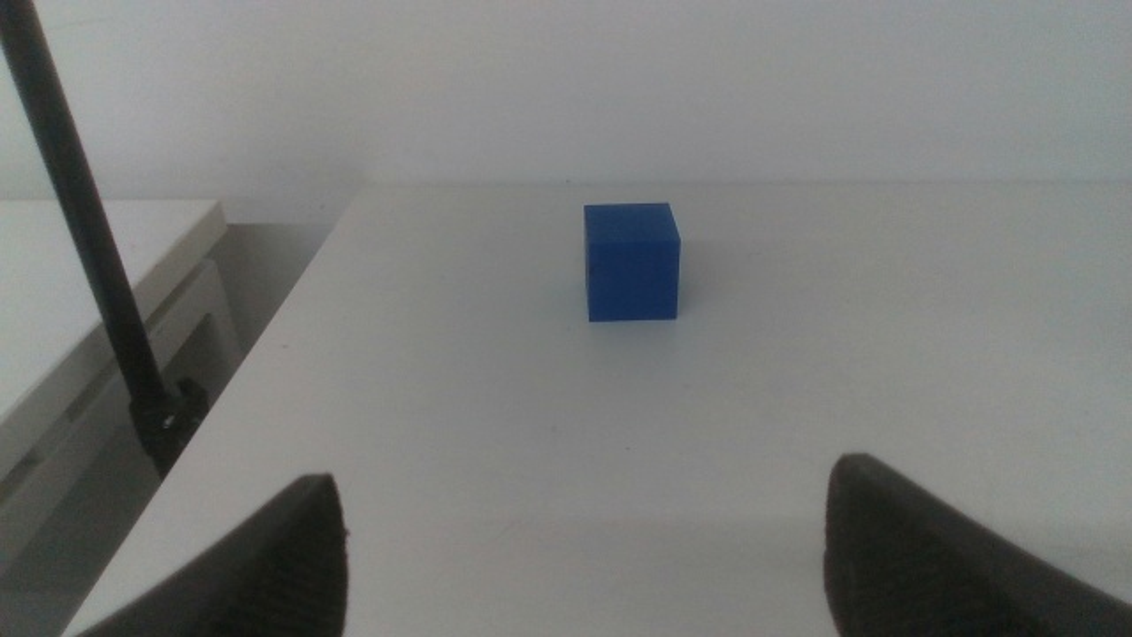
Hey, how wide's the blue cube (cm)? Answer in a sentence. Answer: It's about 5.0 cm across.
